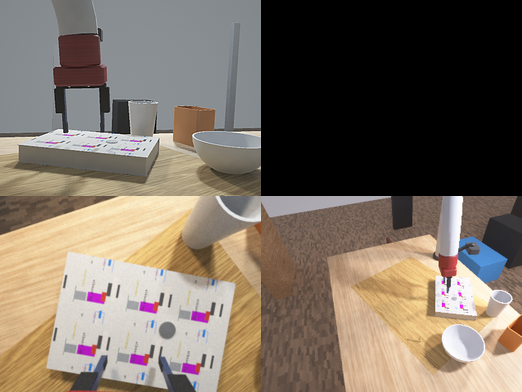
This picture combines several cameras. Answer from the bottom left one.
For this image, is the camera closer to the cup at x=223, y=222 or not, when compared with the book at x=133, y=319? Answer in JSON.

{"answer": true}

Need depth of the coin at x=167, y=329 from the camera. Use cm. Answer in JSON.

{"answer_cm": 19.5}

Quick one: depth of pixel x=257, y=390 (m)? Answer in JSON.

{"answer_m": 0.230}

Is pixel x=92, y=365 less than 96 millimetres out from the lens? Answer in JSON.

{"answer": false}

